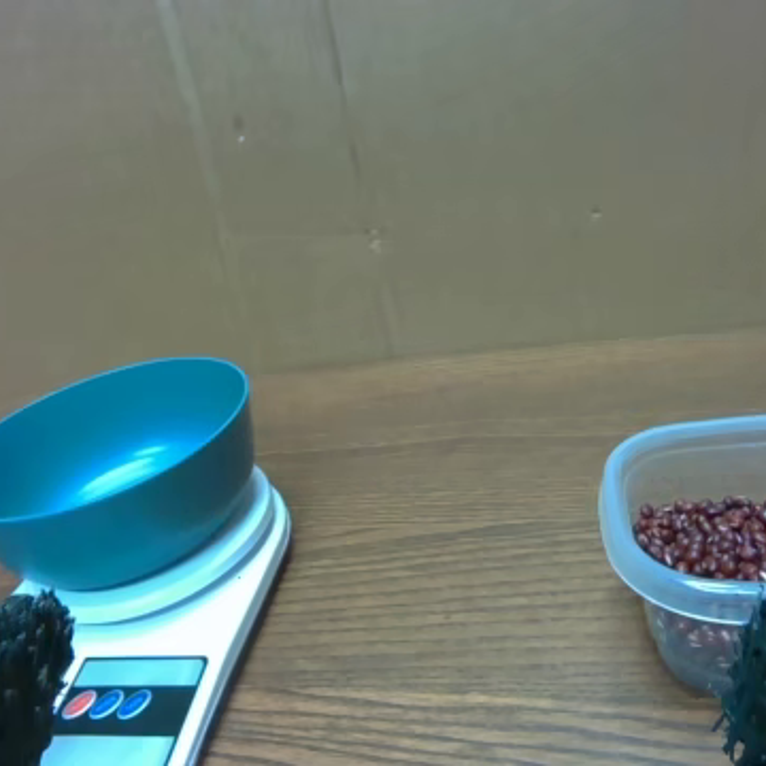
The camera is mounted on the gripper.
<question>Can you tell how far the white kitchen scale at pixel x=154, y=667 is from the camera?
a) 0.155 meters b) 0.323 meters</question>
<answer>b</answer>
